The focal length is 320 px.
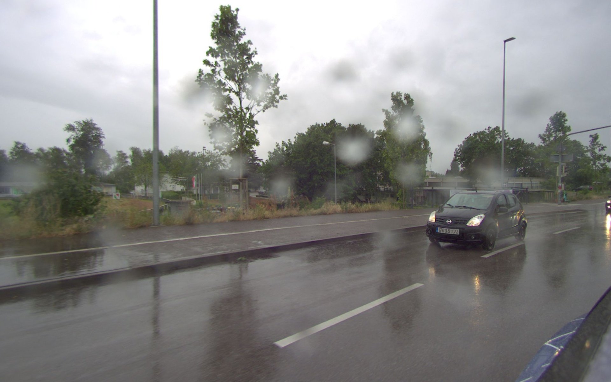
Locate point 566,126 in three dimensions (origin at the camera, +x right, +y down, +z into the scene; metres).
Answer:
(26.22, -5.78, 31.20)

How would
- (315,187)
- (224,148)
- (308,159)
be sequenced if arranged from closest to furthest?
(224,148), (308,159), (315,187)

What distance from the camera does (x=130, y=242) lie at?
7651mm

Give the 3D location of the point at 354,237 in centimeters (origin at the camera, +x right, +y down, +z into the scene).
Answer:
(158, 145, 950)

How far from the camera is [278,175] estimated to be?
157 ft

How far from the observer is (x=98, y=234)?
867 cm

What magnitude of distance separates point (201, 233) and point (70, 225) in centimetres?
358

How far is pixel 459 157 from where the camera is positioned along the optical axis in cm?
7019

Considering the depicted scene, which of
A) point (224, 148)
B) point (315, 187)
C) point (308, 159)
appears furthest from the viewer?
point (315, 187)

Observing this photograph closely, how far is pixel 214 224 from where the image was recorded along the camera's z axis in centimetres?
1051

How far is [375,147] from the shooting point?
180ft

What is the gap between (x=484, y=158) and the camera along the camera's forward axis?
66894mm

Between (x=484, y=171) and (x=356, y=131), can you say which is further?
(x=484, y=171)

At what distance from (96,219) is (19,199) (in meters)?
2.26

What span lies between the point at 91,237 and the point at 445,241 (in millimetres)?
9701

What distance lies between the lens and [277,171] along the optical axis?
1897 inches

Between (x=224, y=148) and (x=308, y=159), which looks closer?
(x=224, y=148)

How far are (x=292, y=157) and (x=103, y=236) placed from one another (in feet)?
145

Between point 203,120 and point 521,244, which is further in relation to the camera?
point 203,120

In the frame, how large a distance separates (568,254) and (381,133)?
12.8m

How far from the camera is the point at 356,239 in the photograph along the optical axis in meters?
9.33

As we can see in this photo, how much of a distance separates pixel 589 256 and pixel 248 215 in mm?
9757

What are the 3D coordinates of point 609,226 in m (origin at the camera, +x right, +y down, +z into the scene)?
(11.82, 1.45, 12.13)
